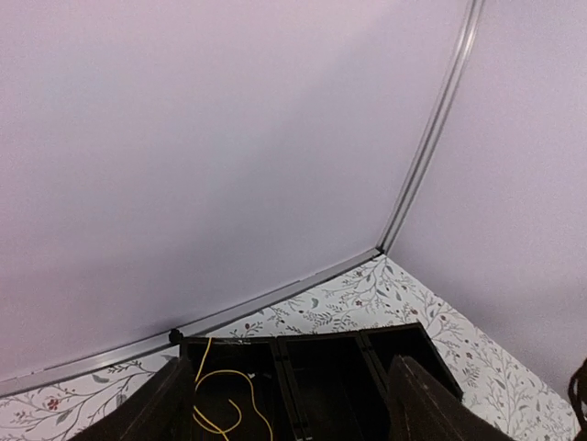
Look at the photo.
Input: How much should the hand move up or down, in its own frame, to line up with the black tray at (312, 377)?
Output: down: 0.302 m
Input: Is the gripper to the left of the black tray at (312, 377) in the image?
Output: yes
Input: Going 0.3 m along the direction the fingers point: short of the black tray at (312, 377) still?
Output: no
